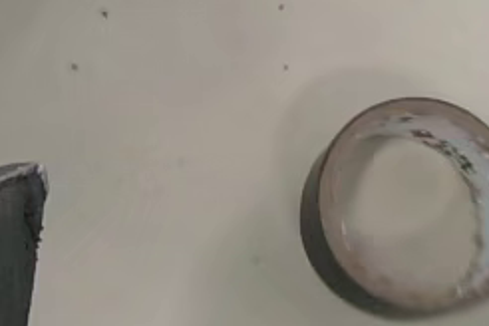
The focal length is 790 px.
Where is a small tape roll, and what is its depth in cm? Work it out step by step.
Position in the image: (430, 122)
Edges: (415, 98), (415, 315)
Apparent size = 315 - 98 = 217 px
True size: about 5.7 cm
Distance = focal length * true size / apparent size = 790 * 5.7 / 217 = 20.8 cm
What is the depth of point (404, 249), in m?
0.20
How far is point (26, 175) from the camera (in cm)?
9.5
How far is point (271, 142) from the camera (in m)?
0.20
